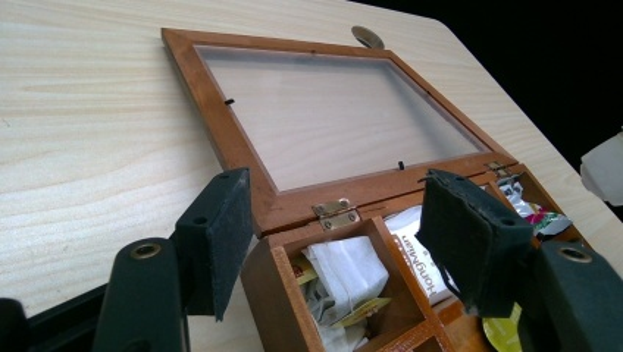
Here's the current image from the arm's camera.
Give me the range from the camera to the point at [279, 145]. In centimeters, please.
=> About 24.5 cm.
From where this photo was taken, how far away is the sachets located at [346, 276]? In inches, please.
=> About 5.9 in.
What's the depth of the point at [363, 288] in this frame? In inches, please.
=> About 5.9 in.
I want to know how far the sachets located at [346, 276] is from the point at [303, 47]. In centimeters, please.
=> About 24.1 cm.
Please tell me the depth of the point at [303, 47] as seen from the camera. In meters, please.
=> About 0.315 m.
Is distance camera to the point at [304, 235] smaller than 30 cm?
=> Yep.
